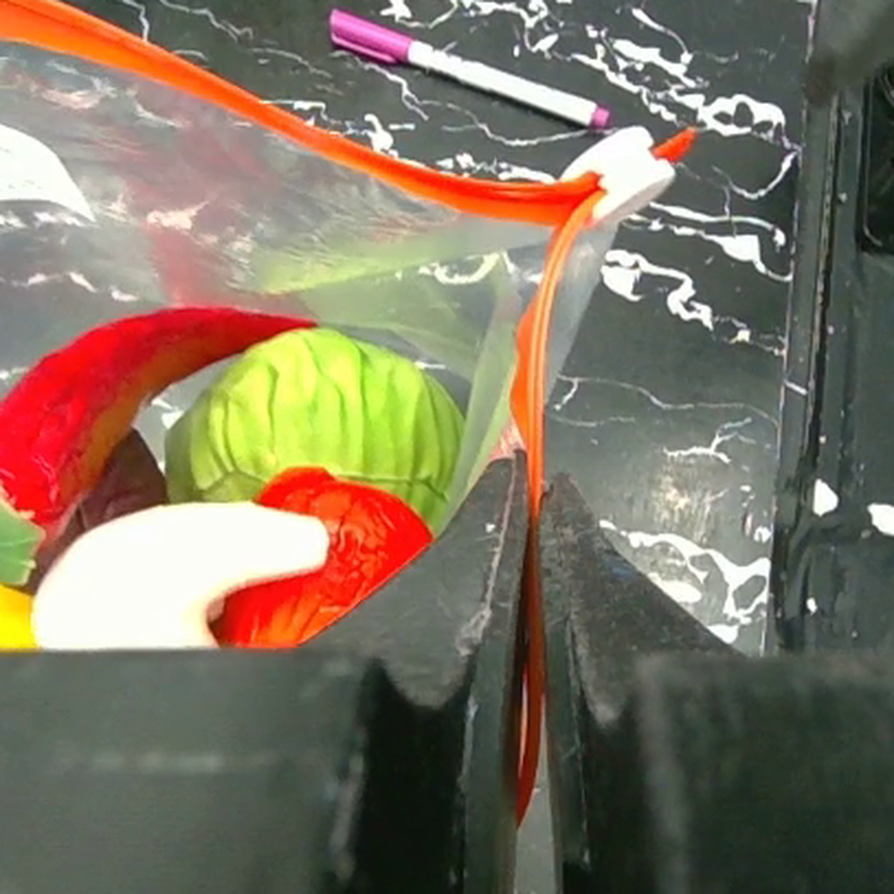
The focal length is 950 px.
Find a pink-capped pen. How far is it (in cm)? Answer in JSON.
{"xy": [378, 42], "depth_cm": 45.1}
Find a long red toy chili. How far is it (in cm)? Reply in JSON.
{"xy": [23, 475], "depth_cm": 19.5}
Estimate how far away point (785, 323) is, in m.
0.429
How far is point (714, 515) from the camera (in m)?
0.390
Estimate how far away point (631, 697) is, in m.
0.033
